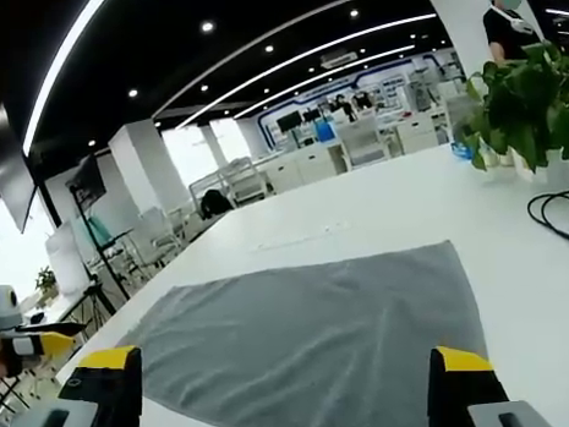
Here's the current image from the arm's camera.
Query: which is nearer, the spot at 370,60 or the spot at 353,120
Result: The spot at 353,120.
Query: Find the depth of the spot at 415,103. Measure in feet. Round it.
Result: 10 feet.
Query: Tell me which of the spot at 431,317 and the spot at 403,285 sits nearer to the lens.
Result: The spot at 431,317.
Query: For this photo, is the spot at 357,132 or the spot at 266,71 closer to the camera?
Result: The spot at 357,132.
